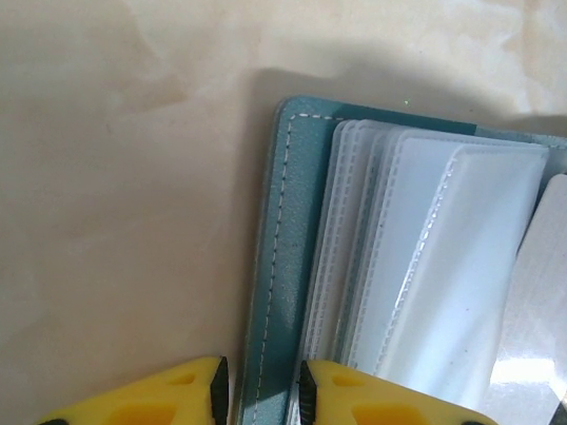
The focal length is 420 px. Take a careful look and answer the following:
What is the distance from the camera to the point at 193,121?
0.254 feet

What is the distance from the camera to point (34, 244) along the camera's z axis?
0.225 feet

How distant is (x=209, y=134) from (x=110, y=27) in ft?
0.080

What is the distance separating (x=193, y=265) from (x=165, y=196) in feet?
0.051

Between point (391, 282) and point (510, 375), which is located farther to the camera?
point (510, 375)

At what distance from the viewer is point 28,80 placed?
6.3cm

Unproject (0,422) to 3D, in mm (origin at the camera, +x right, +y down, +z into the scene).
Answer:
(-52, 39, 72)

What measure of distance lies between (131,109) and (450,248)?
0.236ft

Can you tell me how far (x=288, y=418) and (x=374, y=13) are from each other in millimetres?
93

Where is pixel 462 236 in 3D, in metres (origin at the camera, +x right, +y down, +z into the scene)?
(0.040, 0.005, 0.094)

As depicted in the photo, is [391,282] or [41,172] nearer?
[41,172]

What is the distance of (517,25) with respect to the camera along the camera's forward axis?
114mm

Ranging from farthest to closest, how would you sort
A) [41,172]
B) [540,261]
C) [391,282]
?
1. [540,261]
2. [391,282]
3. [41,172]

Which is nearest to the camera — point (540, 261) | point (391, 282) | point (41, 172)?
point (41, 172)

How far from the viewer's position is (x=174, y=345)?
0.085 meters

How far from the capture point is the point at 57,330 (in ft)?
0.241

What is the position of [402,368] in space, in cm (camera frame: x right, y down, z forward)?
(2.8, 3.7, 9.7)

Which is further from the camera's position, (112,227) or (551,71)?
(551,71)

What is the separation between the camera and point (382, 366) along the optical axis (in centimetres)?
9.4

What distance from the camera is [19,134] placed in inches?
2.53

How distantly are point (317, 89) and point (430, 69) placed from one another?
0.032 meters

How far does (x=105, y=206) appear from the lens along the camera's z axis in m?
0.073

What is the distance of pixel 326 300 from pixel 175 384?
35 millimetres
